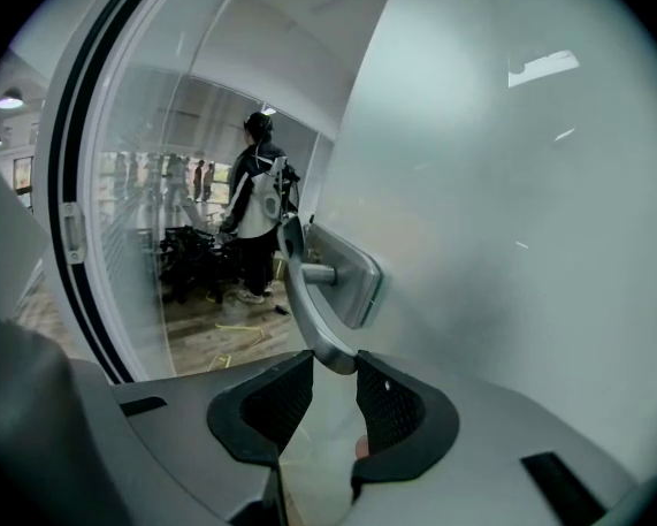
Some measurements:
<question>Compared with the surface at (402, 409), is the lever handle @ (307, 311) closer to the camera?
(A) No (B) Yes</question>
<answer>(A)</answer>
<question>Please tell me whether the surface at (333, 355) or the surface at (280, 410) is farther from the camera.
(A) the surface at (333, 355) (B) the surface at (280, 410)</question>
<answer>(A)</answer>
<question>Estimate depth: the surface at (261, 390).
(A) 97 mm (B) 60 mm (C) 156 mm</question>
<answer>(B)</answer>
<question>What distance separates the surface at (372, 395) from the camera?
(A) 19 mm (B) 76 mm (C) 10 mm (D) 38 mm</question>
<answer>(B)</answer>
